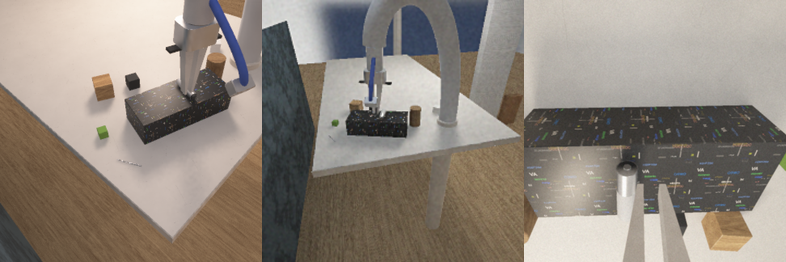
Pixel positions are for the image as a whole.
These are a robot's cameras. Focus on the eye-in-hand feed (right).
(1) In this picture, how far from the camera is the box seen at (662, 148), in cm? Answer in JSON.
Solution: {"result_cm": 15.6}
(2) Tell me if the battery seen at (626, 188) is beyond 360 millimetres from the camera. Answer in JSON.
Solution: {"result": false}
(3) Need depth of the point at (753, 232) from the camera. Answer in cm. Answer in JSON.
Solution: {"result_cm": 39.3}
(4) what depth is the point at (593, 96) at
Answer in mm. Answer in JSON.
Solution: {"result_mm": 193}
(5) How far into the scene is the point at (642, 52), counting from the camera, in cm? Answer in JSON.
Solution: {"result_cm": 17.4}
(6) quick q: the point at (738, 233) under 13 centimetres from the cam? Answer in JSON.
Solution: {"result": false}
